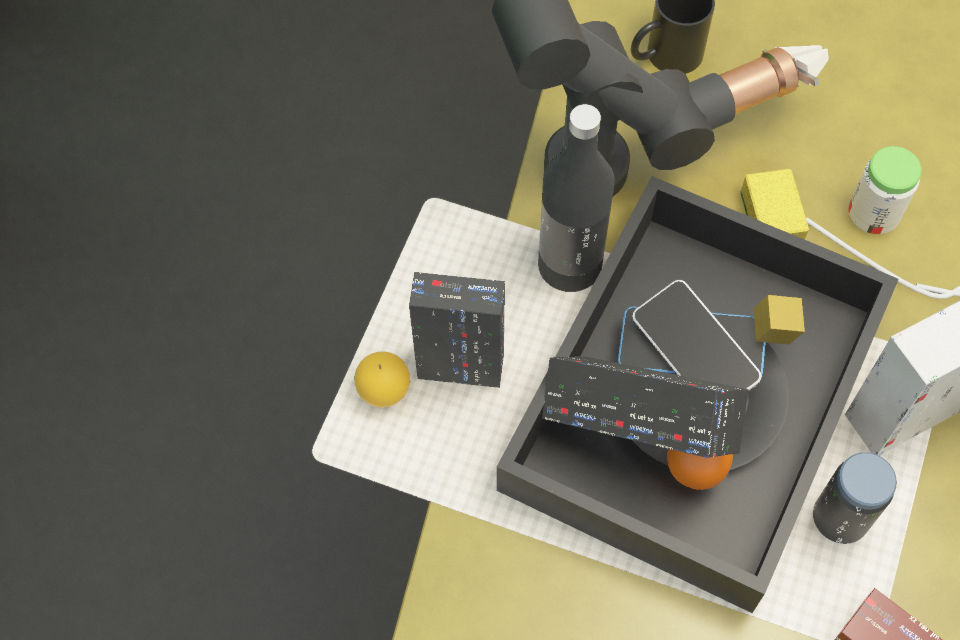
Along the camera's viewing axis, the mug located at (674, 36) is 1.7m out.
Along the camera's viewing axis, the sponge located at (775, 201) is 1.6m out.
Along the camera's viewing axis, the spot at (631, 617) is 1.4m out.
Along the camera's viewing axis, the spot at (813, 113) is 1.7m out.
